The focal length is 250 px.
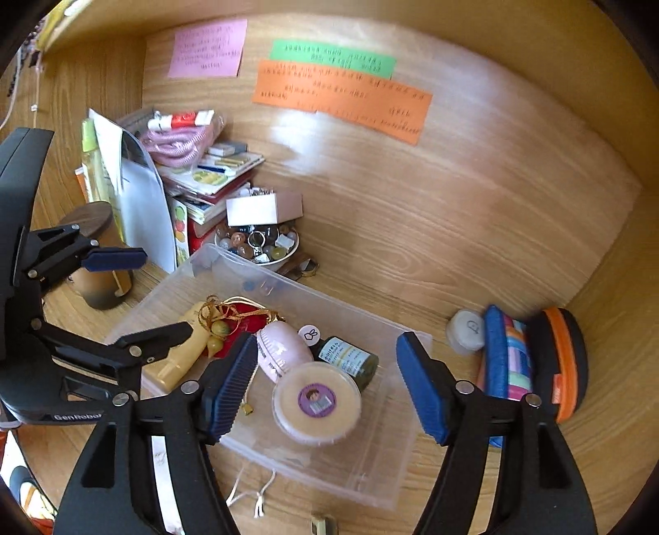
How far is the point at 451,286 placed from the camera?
1.084 ft

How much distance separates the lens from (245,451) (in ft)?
0.424

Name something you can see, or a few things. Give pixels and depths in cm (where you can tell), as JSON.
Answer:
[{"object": "orange-trimmed pouch", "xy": [564, 362]}, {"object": "clear plastic bin", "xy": [396, 465]}, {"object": "dark green bottle", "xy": [350, 356], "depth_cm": 22.6}, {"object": "white cap", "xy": [468, 329], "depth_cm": 31.3}, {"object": "pink cable", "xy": [181, 140]}, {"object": "blue pencil case", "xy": [509, 358], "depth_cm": 23.6}]

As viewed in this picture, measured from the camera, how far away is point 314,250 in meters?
0.373

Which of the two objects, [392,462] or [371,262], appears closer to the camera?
[392,462]

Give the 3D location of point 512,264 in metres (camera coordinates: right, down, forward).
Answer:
(0.251, -0.012, 0.273)

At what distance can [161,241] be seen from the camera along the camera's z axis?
0.288m

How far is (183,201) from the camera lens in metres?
0.269

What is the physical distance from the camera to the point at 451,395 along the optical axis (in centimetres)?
7.0

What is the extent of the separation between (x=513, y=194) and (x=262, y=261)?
0.312 meters

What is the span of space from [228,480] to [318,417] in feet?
0.374

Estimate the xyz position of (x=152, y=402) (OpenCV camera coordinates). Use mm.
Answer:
(-59, 44, 64)

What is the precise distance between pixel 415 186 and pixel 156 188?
300 millimetres

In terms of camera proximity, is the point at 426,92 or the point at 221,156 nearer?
the point at 426,92

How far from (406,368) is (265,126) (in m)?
0.317

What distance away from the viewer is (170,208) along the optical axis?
0.860ft

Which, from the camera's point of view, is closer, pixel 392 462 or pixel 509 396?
pixel 392 462

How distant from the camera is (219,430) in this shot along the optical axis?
63mm
